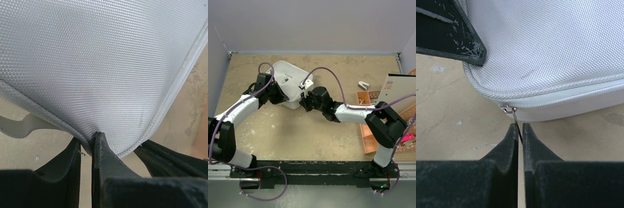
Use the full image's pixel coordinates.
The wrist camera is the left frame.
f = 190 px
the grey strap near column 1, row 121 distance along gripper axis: 3.1 centimeters
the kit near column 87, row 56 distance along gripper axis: 2.6 centimeters
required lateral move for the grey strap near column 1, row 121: left
